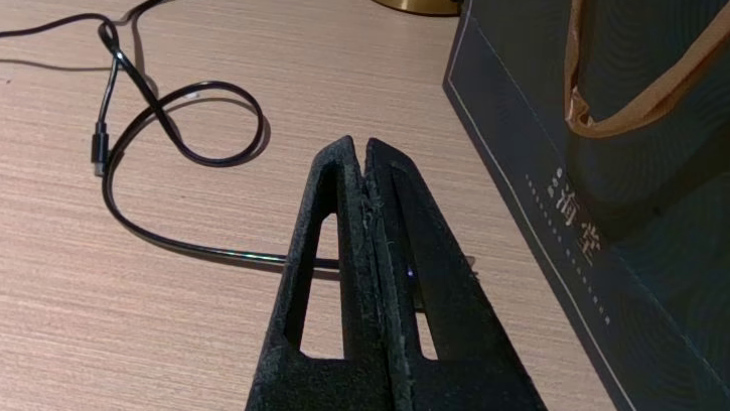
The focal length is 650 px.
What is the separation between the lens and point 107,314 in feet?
0.881

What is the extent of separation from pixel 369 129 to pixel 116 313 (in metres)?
0.177

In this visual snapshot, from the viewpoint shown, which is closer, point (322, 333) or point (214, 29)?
point (322, 333)

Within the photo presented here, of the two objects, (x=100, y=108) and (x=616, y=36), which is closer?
(x=616, y=36)

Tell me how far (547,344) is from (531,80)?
119 mm

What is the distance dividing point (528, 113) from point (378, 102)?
4.27 inches

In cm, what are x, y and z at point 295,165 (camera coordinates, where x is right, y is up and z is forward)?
(-3.7, 2.1, 34.8)

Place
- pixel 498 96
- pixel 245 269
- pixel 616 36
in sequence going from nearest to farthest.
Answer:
pixel 616 36, pixel 245 269, pixel 498 96

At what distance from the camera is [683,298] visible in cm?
22.9

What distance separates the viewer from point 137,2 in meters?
0.453

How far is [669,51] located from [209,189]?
0.212 m

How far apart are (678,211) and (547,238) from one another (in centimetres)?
9.0

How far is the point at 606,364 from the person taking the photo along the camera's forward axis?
277mm

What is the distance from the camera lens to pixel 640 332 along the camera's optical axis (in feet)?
0.829

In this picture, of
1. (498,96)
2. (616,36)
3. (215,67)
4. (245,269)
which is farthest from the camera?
(215,67)

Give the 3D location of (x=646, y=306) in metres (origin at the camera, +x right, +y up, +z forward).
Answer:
(0.102, -0.037, 0.249)

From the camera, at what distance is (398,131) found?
38.0 centimetres

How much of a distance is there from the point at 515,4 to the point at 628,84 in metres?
0.097

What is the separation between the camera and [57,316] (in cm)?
26.5

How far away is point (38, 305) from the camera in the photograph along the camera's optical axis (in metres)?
0.267

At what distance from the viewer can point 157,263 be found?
0.291 m

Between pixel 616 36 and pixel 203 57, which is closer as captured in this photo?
pixel 616 36

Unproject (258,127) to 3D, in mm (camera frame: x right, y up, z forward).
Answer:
(-60, 44, 364)
